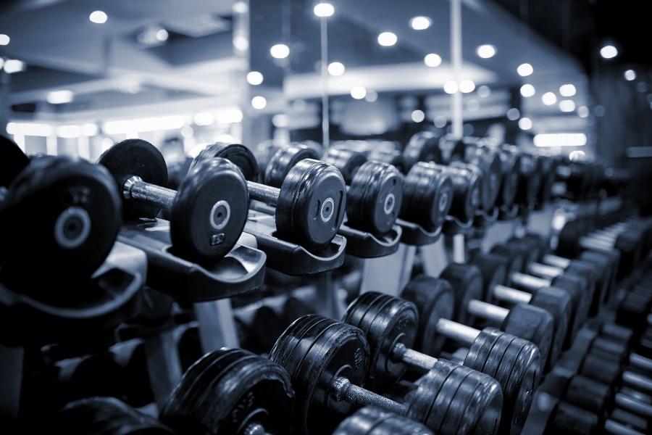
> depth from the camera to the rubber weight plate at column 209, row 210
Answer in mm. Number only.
878
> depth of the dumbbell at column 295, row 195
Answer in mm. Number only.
1018
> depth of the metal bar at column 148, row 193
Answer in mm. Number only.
995
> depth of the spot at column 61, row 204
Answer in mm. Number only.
736
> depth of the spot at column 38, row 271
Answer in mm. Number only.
754
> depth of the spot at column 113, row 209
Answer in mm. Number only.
781
